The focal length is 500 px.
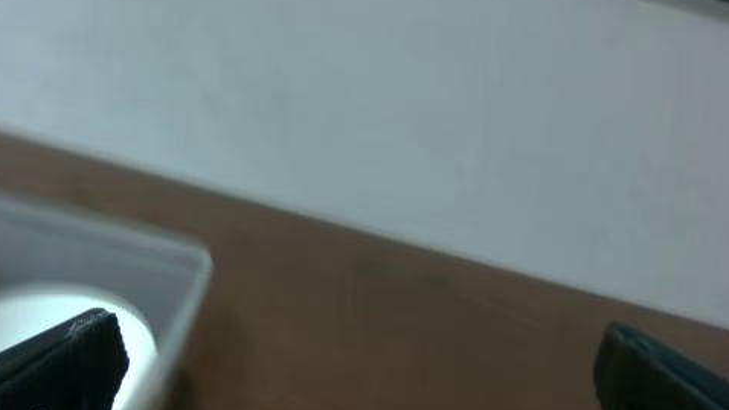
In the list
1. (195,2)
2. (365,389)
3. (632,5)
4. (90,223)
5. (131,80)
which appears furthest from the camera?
(131,80)

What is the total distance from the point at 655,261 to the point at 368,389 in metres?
0.405

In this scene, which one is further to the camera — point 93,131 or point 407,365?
point 93,131

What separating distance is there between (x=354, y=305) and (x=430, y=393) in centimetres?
11.4

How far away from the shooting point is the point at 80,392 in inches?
3.30

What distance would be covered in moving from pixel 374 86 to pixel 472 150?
0.437 ft

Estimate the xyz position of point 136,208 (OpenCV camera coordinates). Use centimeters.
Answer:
(-24.9, 0.3, 53.3)

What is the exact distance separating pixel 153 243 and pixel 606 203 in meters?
0.485

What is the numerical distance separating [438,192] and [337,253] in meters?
0.142

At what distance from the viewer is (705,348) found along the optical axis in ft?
1.916

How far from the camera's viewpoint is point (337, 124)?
22.61 inches

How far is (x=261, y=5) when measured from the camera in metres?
0.525

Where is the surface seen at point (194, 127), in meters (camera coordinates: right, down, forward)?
(-0.207, -0.095, 0.593)

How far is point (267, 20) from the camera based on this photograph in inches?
20.91

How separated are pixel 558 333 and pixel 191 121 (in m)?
0.481

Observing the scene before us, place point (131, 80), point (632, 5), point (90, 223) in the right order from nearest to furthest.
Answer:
point (90, 223) < point (632, 5) < point (131, 80)

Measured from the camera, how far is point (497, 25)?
0.505 m

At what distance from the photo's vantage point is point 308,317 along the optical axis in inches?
17.66

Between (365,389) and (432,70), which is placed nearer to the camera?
(365,389)

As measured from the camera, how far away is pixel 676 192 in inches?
21.99

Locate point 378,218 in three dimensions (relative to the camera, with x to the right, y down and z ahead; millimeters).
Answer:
(18, 16, 616)

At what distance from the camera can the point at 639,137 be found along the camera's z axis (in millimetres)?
538
